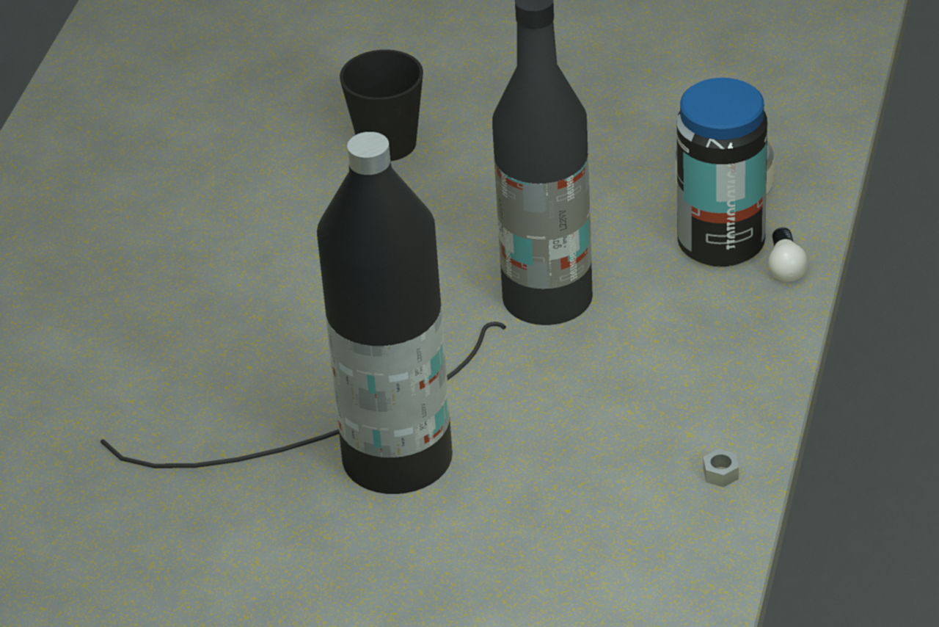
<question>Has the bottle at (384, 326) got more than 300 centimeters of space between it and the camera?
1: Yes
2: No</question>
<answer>2: No</answer>
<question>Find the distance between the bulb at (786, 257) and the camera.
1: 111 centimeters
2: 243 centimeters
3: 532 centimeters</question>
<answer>2: 243 centimeters</answer>
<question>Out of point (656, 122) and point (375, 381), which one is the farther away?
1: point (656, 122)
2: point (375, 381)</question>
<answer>1: point (656, 122)</answer>
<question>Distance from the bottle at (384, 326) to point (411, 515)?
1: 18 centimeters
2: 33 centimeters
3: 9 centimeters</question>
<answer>1: 18 centimeters</answer>
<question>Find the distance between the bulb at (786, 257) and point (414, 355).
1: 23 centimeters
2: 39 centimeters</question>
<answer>2: 39 centimeters</answer>
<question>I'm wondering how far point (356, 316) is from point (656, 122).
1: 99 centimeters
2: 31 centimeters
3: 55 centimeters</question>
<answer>3: 55 centimeters</answer>
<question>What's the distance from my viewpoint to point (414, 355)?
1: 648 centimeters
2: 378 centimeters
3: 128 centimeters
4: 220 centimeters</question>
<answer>4: 220 centimeters</answer>
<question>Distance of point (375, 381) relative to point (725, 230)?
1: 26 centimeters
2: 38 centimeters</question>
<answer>2: 38 centimeters</answer>
